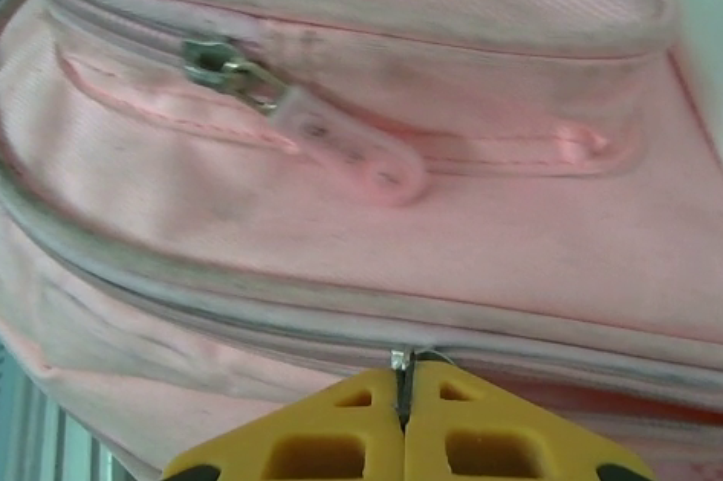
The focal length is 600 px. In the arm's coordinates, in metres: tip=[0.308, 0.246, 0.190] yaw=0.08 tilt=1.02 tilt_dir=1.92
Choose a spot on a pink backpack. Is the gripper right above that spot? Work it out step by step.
Pink backpack: pixel (283, 154)
Going straight down, the gripper lands at: (595, 465)
Error right in the picture ≈ -0.032 m
Error up in the picture ≈ 0.055 m
Picture right, in the arm's axes = (cos(yaw), sin(yaw)) = (cos(0.08), sin(0.08)) = (0.997, 0.080)
Picture up, in the arm's axes = (-sin(yaw), cos(yaw)) = (-0.080, 0.997)
Move = error right * picture right + error up * picture up = -0.032 * (0.997, 0.080) + 0.055 * (-0.080, 0.997) = (-0.036, 0.052) m
Goal = tip + move = (0.308, 0.246) + (-0.036, 0.052) = (0.272, 0.298) m
Distance to move = sqrt((-0.036)^2 + 0.052^2) = 0.063 m
Lined up (within 0.02 m)? 0.063 >= 0.02, so no
